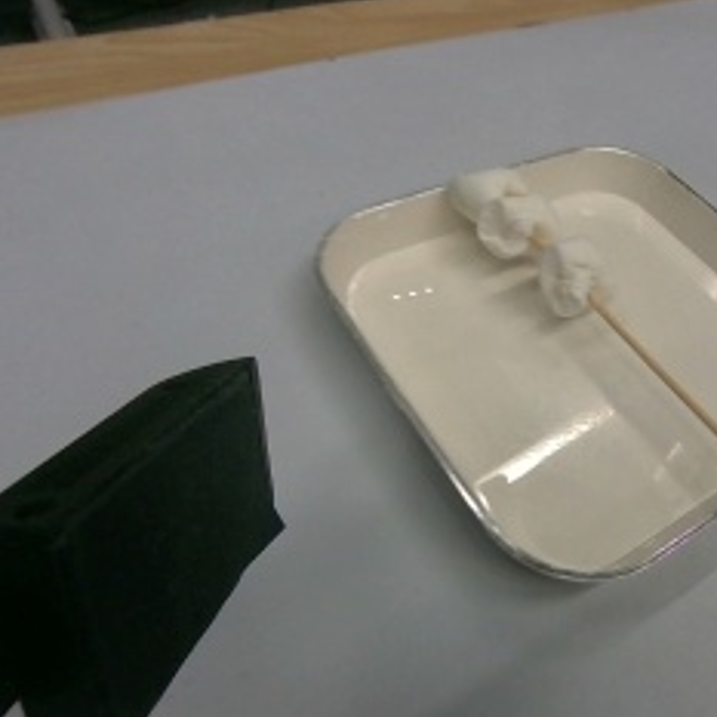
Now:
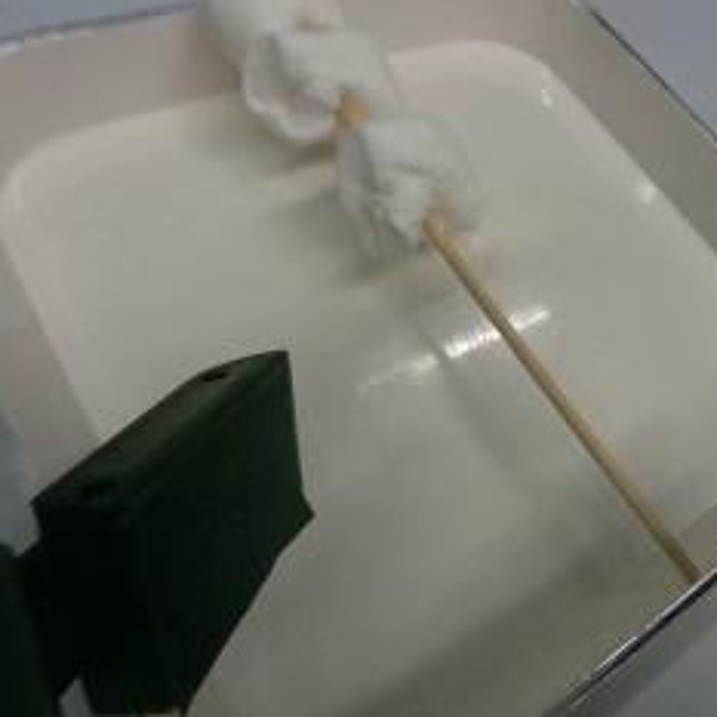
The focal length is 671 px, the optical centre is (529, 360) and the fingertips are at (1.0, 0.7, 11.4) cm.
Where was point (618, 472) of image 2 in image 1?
[713, 423]
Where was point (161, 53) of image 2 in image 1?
[423, 213]
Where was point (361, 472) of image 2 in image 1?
[560, 437]
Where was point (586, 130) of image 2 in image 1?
[667, 241]
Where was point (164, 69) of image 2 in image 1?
[423, 221]
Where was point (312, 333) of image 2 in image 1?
[523, 362]
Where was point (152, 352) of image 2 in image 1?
[439, 373]
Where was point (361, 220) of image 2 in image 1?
[551, 295]
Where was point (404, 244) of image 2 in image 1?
[579, 307]
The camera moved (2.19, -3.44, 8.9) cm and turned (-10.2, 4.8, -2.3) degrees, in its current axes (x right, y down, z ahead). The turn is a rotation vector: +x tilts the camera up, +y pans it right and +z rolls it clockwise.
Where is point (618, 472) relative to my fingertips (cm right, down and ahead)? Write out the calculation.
In image 1: (713, 423)
Lens distortion: small
Corrected for the turn = (713, 423) rotated by (10.2, -4.8, 2.3) degrees = (653, 309)
Parallax in y = 309 − 472 = -163 px
Pixels from centre = 309 − 360 = -51 px
Depth = (focal length × move down − pixels from centre × move ahead) / parallax = (671 × (-3.44) − (-51) × 8.9) / (-163) = (-2308.24 − (-453.9)) / (-163) = -1854.34 / (-163) = 11.4 cm
Right of the camera = (x − centre x) × depth / focal length = (618 − 529) × 11.4 / 671 = 1.5 cm
Down from the camera = (y − centre y) × depth / focal length = (472 − 360) × 11.4 / 671 = 1.9 cm
From the fingertips = (right, down, depth) − fingertips = (1.5, 1.9, 11.4) − (1.0, 0.7, 11.4) = (0.5, 1.2, 0.0) cm
Between the fingers? maybe
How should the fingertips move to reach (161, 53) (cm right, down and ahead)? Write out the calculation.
In image 1: (423, 213)
Lens distortion: small
Corrected for the turn = (423, 213) rotated by (10.2, -4.8, 2.3) degrees = (365, 72)
Parallax in x = 365 − 161 = 204 px
Pixels from centre = 365 − 529 = -164 px
Depth = (focal length × move right − pixels from centre × move ahead) / parallax = (671 × 2.19 − (-164) × 8.9) / 204 = (1469.49 − (-1459.6)) / 204 = 2929.09 / 204 = 14.4 cm
Right of the camera ≈ -8.0 cm
Down from the camera ≈ -6.7 cm
From the fingertips = (right, down, depth) − fingertips = (-8.0, -6.7, 14.4) − (1.0, 0.7, 11.4) = (-9.0, -7.4, 3.0) cm
Between the fingers? no
